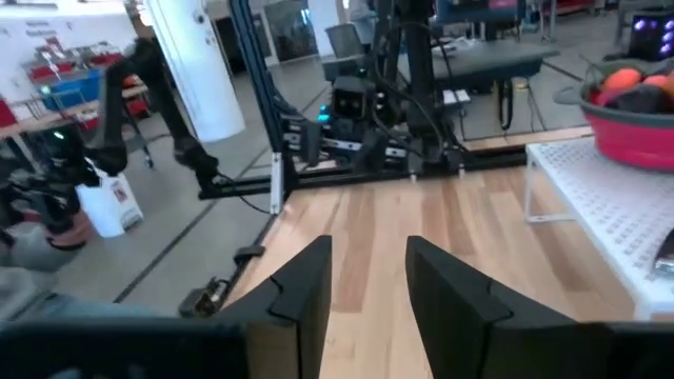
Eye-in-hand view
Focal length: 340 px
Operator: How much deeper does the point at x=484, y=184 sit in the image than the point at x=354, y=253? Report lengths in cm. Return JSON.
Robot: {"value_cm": 10.9}
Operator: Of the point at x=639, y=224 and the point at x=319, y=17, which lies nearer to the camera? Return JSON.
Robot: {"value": "point at x=639, y=224"}
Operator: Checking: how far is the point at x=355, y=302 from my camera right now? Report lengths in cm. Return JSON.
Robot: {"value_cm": 49.8}
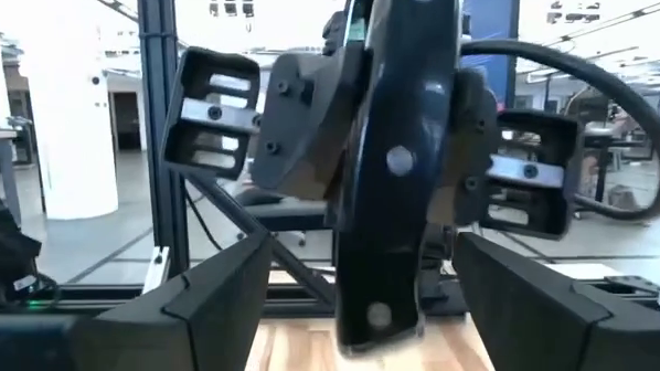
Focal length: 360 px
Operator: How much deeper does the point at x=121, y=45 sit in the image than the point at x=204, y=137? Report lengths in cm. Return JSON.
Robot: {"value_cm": 367.6}
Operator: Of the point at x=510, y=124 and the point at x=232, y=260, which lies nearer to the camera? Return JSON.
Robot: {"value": "point at x=232, y=260"}
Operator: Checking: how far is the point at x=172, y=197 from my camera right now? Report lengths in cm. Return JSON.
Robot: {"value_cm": 48.4}
